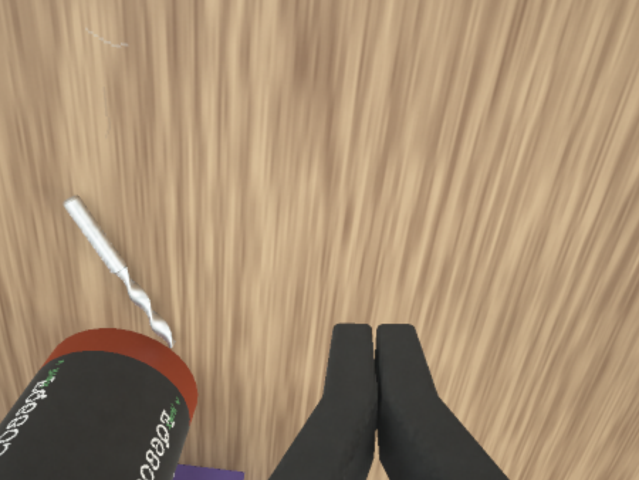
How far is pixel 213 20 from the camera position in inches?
7.06

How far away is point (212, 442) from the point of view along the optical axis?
265 mm

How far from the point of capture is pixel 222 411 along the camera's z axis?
255 mm

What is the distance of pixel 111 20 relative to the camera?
0.18 meters

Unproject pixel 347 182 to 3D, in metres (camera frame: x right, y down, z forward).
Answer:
(0.010, -0.020, 0.202)

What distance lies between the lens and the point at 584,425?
25.1cm

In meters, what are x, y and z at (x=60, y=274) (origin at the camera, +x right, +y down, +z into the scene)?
(-0.101, 0.014, 0.225)

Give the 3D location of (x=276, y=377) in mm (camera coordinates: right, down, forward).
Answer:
(-19, 60, 245)

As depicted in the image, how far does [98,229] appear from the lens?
21.0 cm

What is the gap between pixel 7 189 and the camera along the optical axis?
0.21m

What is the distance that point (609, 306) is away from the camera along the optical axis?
0.22 metres

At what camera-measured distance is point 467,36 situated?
0.18 metres

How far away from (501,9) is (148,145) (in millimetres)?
124
